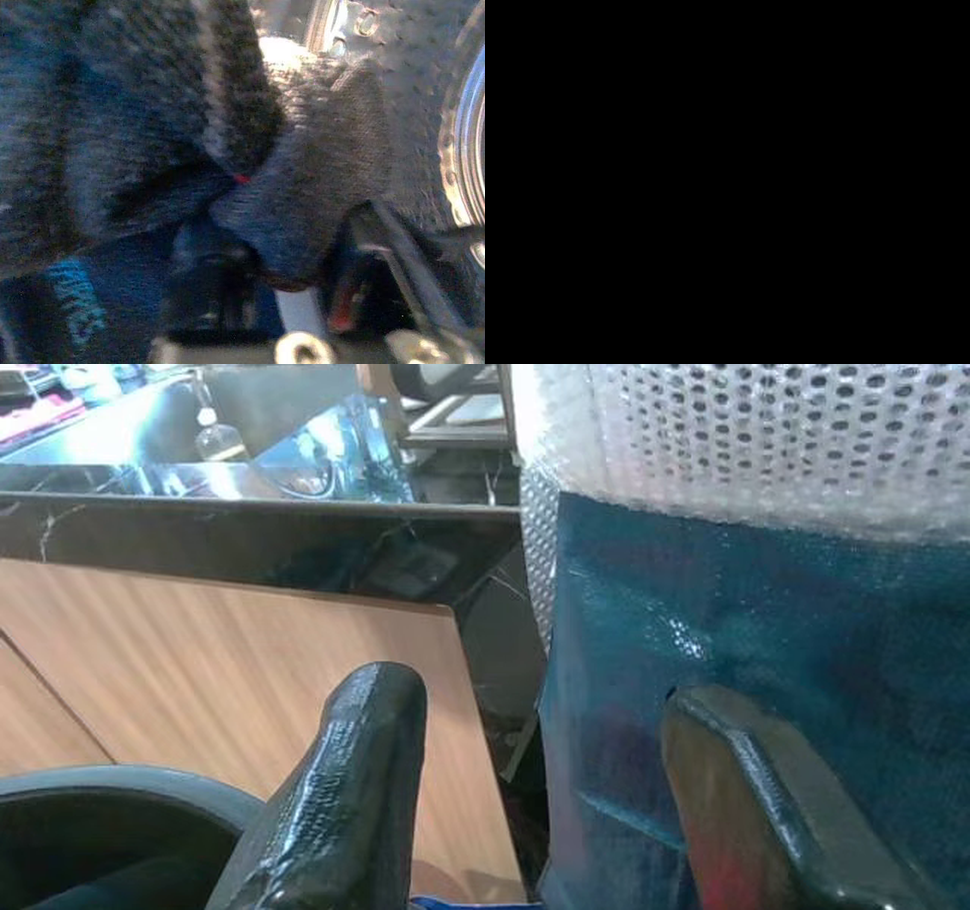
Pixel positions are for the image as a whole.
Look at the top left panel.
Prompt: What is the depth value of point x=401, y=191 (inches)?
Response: Looks like 18.4 inches.

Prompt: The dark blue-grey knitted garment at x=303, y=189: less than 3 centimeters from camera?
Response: Nope

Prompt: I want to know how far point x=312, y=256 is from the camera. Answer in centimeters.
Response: Estimated at 6.2 centimeters.

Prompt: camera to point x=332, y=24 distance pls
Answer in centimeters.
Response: 34.8 centimeters from the camera.

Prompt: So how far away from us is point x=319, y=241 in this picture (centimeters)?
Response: That's 6.1 centimeters.

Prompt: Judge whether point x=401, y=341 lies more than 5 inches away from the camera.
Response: Nope

